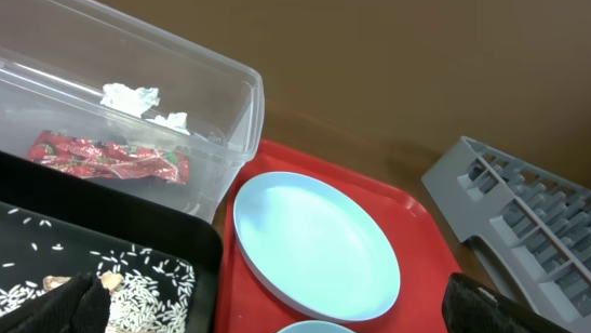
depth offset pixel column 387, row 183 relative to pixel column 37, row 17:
9in.
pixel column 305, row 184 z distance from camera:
17in.
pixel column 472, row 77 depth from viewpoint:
25in.
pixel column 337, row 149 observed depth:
23in.
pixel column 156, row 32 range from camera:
14in.
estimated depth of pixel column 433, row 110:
26in.
